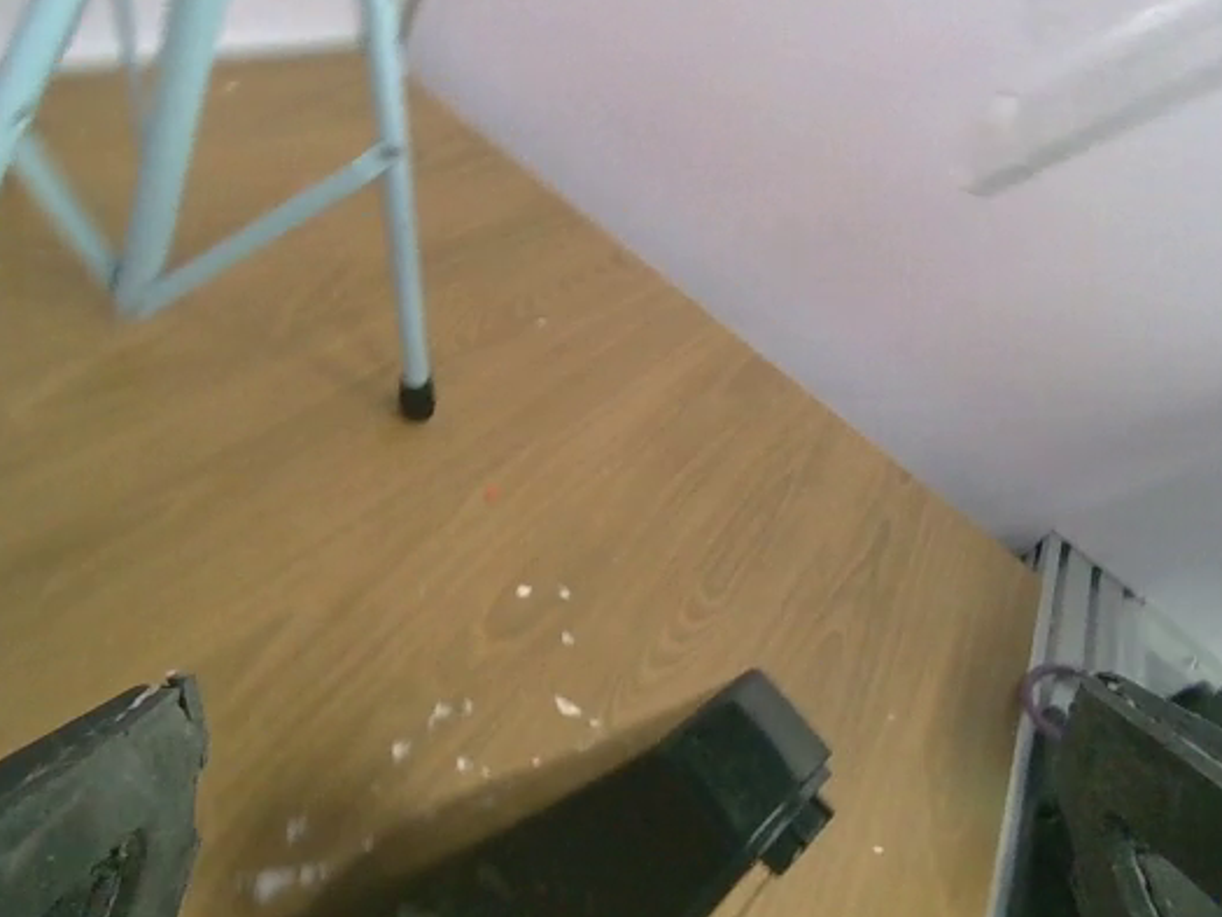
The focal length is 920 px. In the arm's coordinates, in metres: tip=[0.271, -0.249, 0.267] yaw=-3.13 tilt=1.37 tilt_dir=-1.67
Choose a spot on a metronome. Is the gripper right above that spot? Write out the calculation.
Metronome: at (602, 855)
Spot straight below the gripper: below the image
Offset right in the image ~ 0.043 m
Offset up in the image ~ 0.036 m
Image right, in the arm's axes = (cos(yaw), sin(yaw)) = (cos(-3.13), sin(-3.13)) = (-1.000, -0.012)
Image up, in the arm's axes = (-sin(yaw), cos(yaw)) = (0.012, -1.000)
Move = offset right * image right + offset up * image up = 0.043 * (-1.000, -0.012) + 0.036 * (0.012, -1.000) = (-0.043, -0.037) m
Goal = tip + move = (0.271, -0.249) + (-0.043, -0.037) = (0.228, -0.286) m
Length of the move = sqrt((-0.043)**2 + (-0.037)**2) = 0.057 m
Lined up (within 0.02 m)? 0.057 >= 0.02, so no
